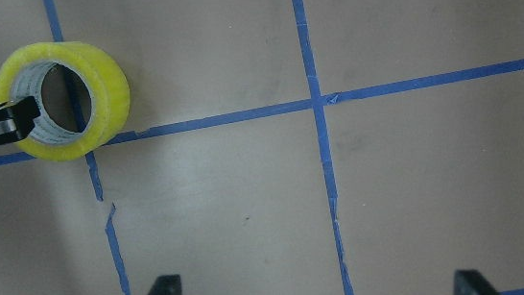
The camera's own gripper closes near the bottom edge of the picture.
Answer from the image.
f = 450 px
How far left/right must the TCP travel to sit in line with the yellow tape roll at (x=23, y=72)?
left 25.6 cm

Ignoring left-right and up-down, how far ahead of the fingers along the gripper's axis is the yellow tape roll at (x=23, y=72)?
26.7 cm

